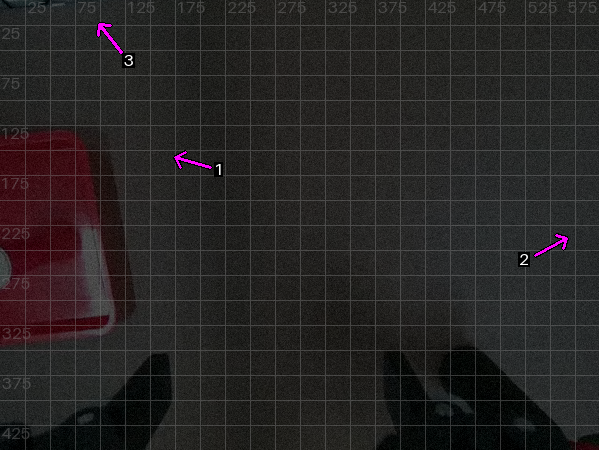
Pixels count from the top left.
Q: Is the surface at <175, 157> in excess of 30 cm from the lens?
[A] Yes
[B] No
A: A
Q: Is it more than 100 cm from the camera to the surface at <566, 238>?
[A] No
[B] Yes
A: A
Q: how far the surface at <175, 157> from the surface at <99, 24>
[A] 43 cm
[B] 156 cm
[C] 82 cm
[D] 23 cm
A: D
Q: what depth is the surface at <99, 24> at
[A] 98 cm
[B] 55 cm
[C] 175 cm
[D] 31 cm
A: B
